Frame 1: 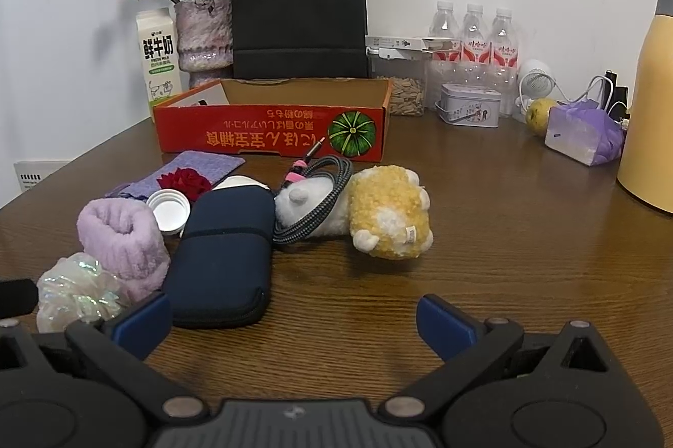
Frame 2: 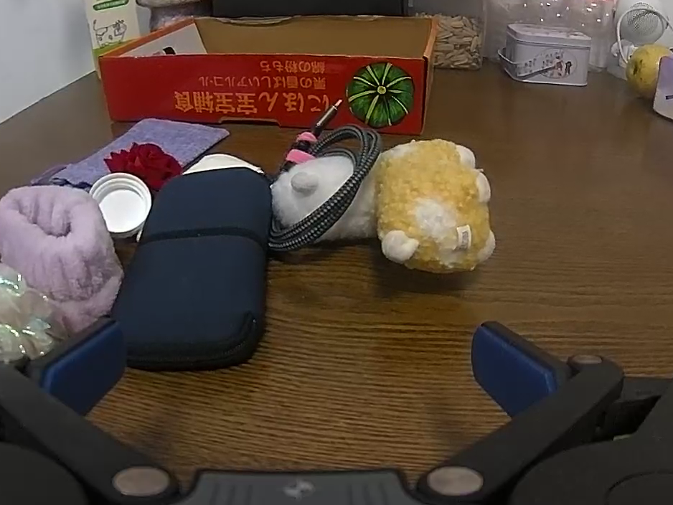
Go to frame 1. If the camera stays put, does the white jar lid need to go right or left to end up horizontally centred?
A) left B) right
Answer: B)
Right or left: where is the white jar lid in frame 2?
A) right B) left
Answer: B)
